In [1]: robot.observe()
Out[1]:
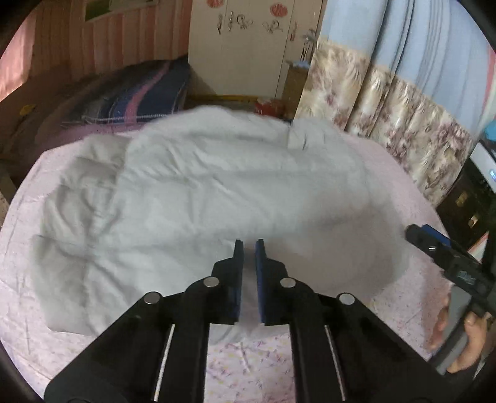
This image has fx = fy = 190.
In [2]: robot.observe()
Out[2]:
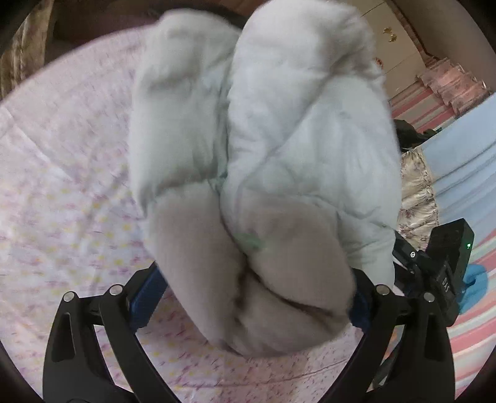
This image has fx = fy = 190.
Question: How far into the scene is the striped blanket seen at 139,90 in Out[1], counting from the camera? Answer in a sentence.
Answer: It's roughly 1.01 m from the lens.

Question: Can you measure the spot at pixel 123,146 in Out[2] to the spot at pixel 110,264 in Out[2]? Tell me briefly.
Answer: ~0.09 m

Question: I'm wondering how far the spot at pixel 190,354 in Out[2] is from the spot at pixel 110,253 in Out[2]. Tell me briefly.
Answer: About 0.09 m, straight-line.

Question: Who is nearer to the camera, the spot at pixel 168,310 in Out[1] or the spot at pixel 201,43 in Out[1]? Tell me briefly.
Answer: Going with the spot at pixel 168,310 in Out[1].

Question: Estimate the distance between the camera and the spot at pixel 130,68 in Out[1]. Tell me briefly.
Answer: 1.62 m.

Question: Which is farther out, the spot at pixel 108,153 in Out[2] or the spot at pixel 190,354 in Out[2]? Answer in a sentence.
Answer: The spot at pixel 108,153 in Out[2] lies farther out.

